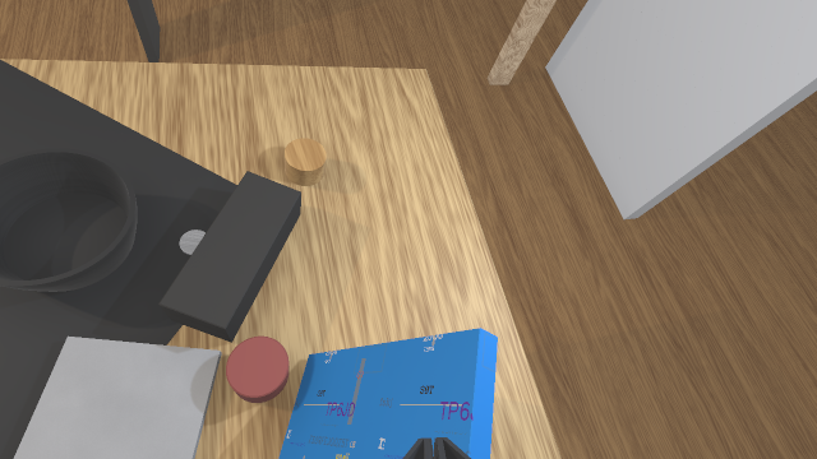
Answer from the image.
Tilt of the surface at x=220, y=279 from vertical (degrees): 90
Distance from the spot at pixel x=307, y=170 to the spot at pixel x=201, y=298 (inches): 6
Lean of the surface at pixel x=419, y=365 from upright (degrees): 29
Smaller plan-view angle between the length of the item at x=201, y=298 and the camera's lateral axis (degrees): 73
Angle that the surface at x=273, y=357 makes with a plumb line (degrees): 90
